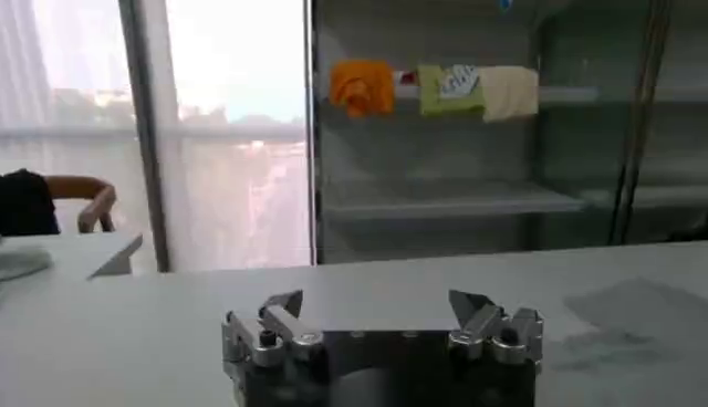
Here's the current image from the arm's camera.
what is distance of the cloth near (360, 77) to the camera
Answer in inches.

Around 40.4 inches.

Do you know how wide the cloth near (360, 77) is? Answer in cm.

roughly 18.1 centimetres

